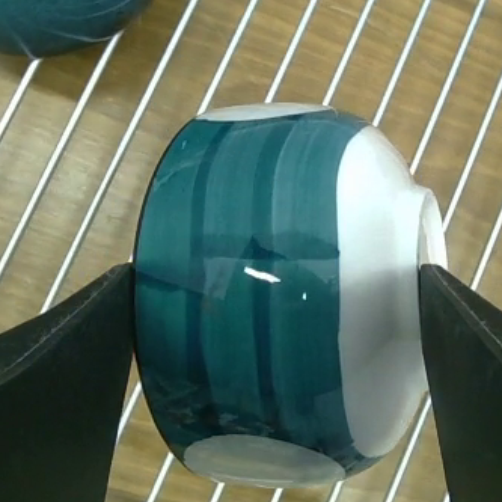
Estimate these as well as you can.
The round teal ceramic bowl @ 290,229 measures 2.6 inches across.
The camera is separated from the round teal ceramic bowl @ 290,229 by 5.2 inches.
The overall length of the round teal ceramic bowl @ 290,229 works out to 3.8 inches.
